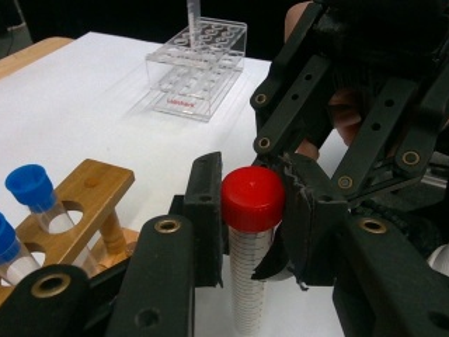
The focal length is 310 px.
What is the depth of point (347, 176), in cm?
10.7
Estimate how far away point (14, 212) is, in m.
0.269
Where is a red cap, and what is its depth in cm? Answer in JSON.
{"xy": [253, 193], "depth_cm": 8.4}
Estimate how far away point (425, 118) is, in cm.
10.2
